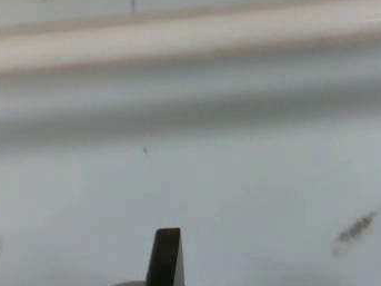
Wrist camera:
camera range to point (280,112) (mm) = 316
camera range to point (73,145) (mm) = 325
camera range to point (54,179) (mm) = 322
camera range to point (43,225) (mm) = 316
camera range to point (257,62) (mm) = 324
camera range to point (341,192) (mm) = 301
